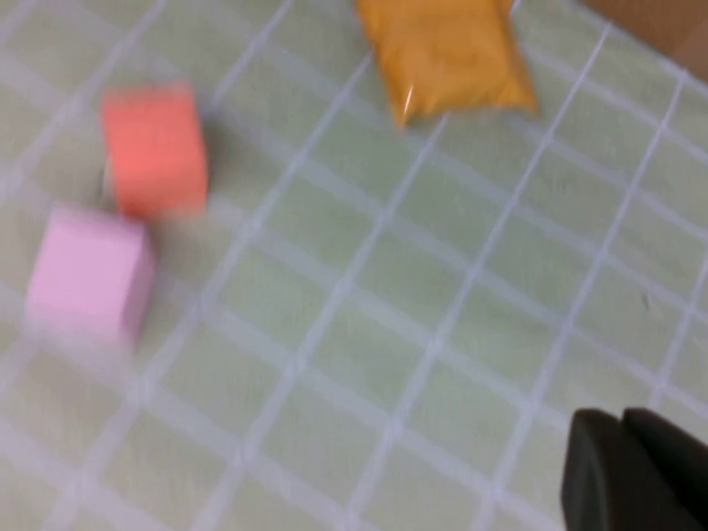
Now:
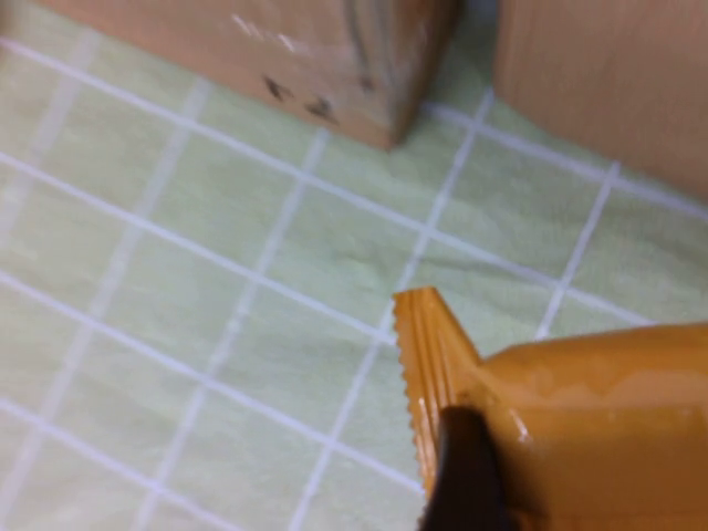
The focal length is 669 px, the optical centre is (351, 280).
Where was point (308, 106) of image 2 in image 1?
out of view
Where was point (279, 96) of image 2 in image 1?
out of view
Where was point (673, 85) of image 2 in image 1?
out of view
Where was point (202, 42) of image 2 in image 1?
out of view
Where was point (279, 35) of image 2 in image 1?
out of view
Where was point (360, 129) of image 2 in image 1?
out of view
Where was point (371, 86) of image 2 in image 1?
out of view
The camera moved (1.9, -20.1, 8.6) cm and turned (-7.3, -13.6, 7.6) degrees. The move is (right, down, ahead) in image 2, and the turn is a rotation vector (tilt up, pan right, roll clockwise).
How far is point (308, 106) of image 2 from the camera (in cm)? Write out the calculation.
In image 1: out of view, so can't triangulate
Estimated depth ~ 24.1 cm
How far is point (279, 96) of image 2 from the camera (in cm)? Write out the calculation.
In image 1: out of view, so can't triangulate
Estimated depth ~ 24.3 cm
